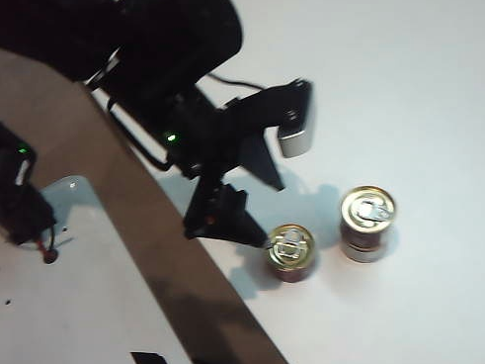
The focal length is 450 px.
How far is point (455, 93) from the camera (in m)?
0.582
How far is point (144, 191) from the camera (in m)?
0.590
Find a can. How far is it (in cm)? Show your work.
Pixel: (289, 254)
Edges: (290, 224), (290, 281)
Apparent span = 281 − 224 = 57 px
Physical span ≈ 6.1 cm
Distance from the camera = focal length × physical span ÷ apparent span = 450 × 6.1 ÷ 57 = 48.2 cm
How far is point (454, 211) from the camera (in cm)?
50.3
